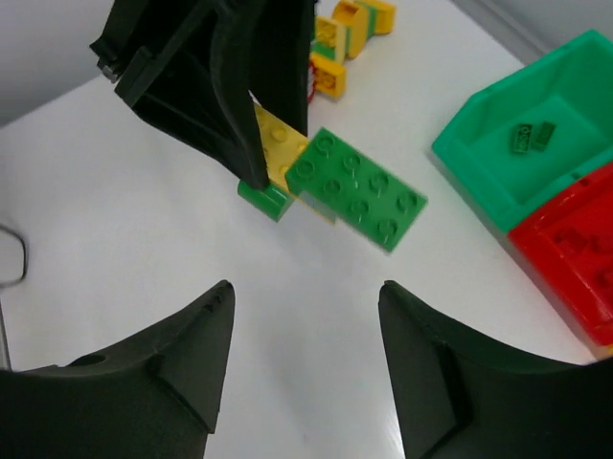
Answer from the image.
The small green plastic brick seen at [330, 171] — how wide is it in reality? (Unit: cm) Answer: roughly 3.1 cm
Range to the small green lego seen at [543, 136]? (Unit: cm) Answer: The small green lego seen at [543, 136] sits about 40.2 cm away.
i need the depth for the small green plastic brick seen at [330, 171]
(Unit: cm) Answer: Close to 18.2 cm.
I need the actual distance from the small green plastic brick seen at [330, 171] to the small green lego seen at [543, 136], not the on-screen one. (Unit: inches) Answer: The distance is about 13.2 in.
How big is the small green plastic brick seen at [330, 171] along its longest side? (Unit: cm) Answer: I'd guess 6.2 cm.
